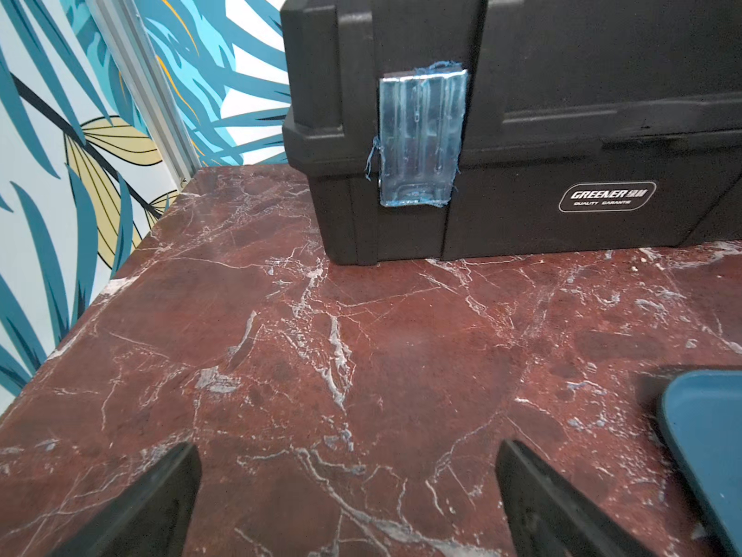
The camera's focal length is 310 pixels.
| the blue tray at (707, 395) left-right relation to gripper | right |
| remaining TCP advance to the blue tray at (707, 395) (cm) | 6.2 |
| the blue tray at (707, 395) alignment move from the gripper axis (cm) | right 19.9, down 4.4 |
